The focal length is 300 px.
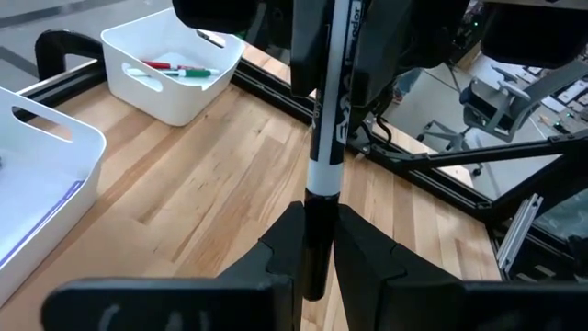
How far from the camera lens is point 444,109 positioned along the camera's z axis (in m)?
3.251

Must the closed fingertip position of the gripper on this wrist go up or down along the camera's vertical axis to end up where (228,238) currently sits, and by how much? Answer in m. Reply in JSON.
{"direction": "down", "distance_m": 0.065}

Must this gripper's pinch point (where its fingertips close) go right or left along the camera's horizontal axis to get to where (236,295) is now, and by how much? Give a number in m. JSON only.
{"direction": "left", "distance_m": 0.017}

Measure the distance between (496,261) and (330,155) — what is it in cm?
61.3

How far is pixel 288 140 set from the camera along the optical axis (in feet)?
1.724

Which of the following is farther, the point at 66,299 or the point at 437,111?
the point at 437,111

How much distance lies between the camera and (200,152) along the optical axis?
16.61 inches

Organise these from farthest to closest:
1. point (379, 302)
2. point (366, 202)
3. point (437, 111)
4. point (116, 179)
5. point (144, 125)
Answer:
point (437, 111), point (366, 202), point (144, 125), point (116, 179), point (379, 302)

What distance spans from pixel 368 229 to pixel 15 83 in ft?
6.155

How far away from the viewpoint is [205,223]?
0.352 m

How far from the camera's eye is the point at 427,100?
3.236 m

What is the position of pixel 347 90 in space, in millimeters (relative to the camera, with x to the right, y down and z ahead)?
(15, -22, 85)

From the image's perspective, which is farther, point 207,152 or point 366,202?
point 366,202

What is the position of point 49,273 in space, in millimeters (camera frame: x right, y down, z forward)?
(-215, 92, 256)

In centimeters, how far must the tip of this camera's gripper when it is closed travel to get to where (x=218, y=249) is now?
25.9

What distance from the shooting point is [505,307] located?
0.036m

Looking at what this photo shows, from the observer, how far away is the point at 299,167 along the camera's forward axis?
0.492 m

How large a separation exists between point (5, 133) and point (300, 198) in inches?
13.36

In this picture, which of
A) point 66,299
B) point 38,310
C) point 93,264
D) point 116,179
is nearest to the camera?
point 66,299

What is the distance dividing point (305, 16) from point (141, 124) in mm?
393

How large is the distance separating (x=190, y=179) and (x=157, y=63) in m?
0.226

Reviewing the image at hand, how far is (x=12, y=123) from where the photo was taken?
0.281 meters

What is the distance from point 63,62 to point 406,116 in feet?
8.928

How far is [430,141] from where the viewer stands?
266.1 cm

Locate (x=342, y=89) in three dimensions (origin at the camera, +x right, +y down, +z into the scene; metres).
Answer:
(0.013, -0.022, 0.085)

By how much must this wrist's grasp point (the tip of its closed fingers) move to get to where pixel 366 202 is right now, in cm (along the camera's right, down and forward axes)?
(10.8, 4.0, 39.5)
